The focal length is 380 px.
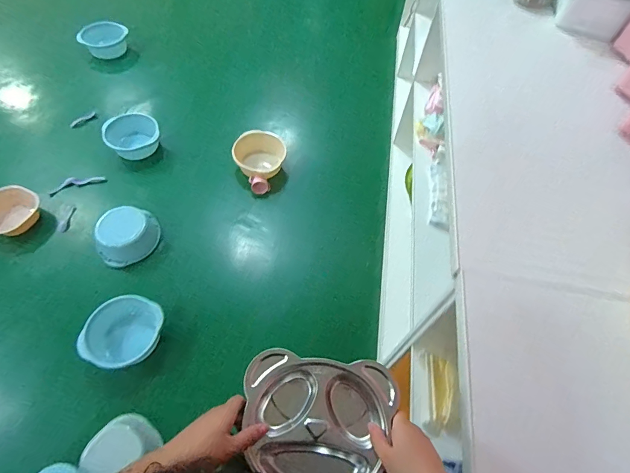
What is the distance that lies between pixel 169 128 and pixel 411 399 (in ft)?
6.766

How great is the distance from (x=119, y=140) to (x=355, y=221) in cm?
146.5

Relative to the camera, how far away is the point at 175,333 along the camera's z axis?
68.82 inches

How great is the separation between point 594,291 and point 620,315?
0.091m

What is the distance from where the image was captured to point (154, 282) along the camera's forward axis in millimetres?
1823

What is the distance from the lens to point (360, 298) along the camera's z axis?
5.820ft

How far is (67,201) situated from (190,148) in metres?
0.711

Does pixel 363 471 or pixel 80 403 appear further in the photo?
pixel 80 403

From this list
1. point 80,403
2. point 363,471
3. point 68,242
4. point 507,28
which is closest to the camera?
point 363,471

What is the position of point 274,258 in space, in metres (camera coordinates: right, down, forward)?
(-0.205, 0.112, 1.921)

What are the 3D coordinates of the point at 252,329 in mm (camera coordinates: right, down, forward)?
(-295, 437, 1779)

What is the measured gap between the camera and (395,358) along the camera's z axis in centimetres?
120.9

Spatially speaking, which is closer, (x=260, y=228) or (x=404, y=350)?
(x=404, y=350)

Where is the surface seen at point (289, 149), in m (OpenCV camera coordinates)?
(-0.158, -0.551, 2.373)

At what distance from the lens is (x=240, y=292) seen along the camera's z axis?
186.5 cm

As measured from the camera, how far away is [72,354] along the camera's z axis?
1648mm

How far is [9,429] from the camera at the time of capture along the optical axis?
1496mm

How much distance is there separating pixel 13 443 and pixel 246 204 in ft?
4.543

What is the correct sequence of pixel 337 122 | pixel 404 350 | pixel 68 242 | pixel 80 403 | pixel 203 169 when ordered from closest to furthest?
pixel 404 350 < pixel 80 403 < pixel 68 242 < pixel 203 169 < pixel 337 122

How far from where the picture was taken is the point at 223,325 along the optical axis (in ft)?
5.901

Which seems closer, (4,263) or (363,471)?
(363,471)

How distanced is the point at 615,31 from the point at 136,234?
2.049 metres

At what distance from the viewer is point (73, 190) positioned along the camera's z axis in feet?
6.816
